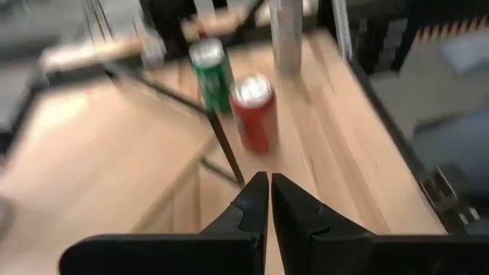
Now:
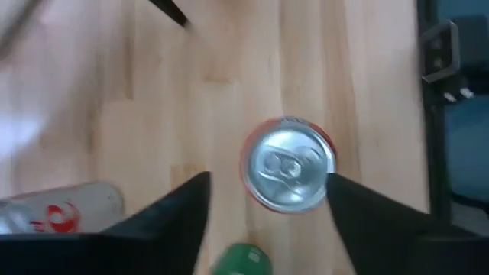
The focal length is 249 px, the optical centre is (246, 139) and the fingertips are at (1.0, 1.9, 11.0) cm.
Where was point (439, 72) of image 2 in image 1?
[445, 200]
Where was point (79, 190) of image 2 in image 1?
out of view
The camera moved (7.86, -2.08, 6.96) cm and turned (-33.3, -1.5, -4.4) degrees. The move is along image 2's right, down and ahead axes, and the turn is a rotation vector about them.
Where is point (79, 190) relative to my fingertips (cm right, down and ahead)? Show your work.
In image 1: out of view, so can't triangulate
Depth ~ 25.3 cm
Right of the camera ~ -17.2 cm
Down from the camera ~ 5.2 cm
Offset = (right, down, depth) - fingertips = (-17.2, 5.2, 25.3) - (1.0, 1.9, 11.0) = (-18.2, 3.3, 14.3) cm
Between the fingers? no
